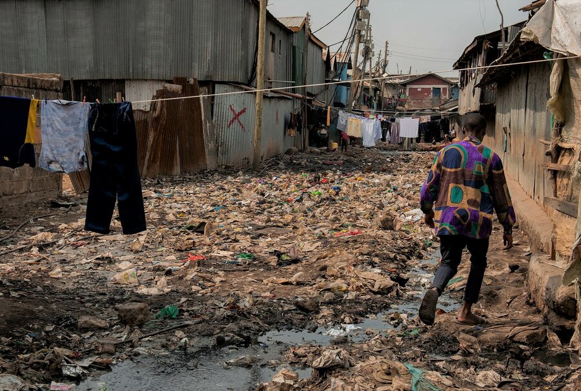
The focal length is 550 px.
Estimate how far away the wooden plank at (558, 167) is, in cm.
488.9
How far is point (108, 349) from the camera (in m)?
3.924
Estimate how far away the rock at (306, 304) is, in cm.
488.3
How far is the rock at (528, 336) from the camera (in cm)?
392.0
